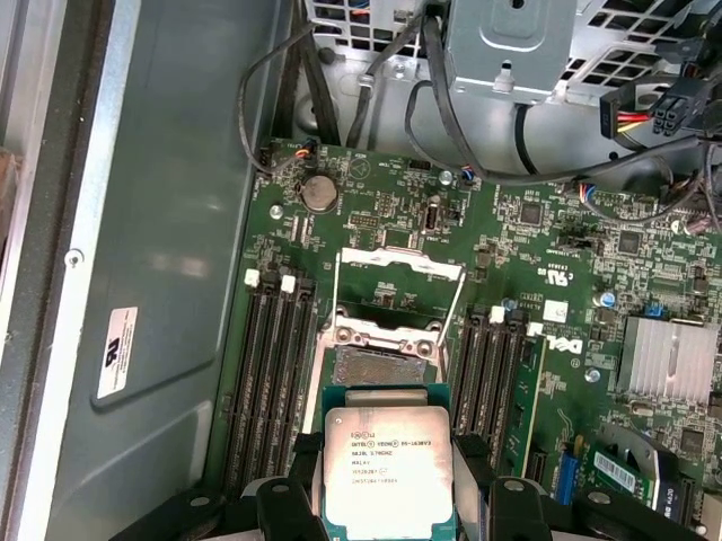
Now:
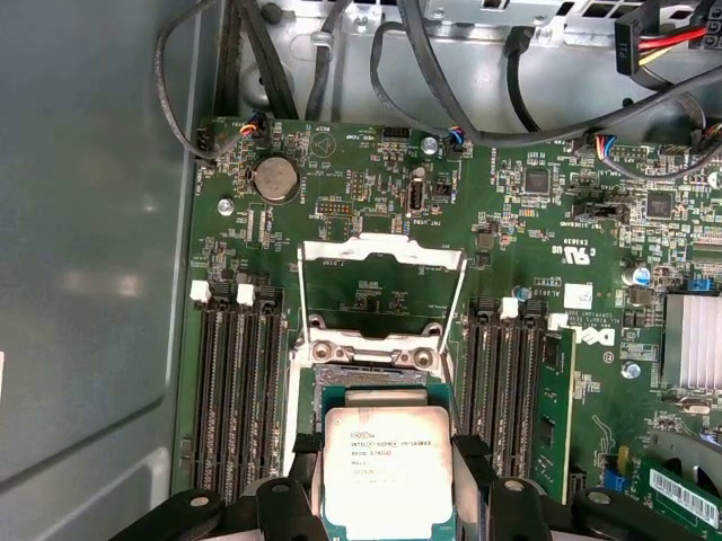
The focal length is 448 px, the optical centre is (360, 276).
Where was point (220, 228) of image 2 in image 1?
[270, 228]
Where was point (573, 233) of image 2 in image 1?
[556, 260]
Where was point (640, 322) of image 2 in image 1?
[603, 337]
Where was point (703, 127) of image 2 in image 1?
[670, 183]
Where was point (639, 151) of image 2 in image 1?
[616, 197]
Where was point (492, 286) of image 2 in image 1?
[486, 296]
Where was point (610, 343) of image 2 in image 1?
[578, 351]
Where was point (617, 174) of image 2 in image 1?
[596, 214]
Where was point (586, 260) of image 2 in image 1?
[564, 283]
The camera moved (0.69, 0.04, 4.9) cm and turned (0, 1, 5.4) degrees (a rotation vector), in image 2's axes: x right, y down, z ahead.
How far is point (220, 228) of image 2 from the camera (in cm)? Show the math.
Same point in image 1: (270, 228)
Lens distortion: small
Corrected for the turn = (270, 228) rotated by (0, -1, -5.4) degrees = (258, 237)
Parallax in x = 258 − 220 = 38 px
Pixels from centre = 258 − 360 = -102 px
Depth = (focal length × move right − pixels from centre × move ahead) ÷ parallax = (448 × 0.69 − (-102) × 4.9) ÷ 38 = (309.12 − (-499.8)) ÷ 38 = 808.92 ÷ 38 = 21.3 cm
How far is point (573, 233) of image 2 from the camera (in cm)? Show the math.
Same point in image 1: (556, 260)
Lens distortion: small
Corrected for the turn = (556, 260) rotated by (0, -1, -5.4) degrees = (544, 242)
Parallax in x = 544 − 573 = -29 px
Pixels from centre = 544 − 360 = 184 px
Depth = (focal length × move right − pixels from centre × move ahead) ÷ parallax = (448 × 0.69 − 184 × 4.9) ÷ (-29) = (309.12 − 901.6) ÷ (-29) = -592.48 ÷ (-29) = 20.4 cm
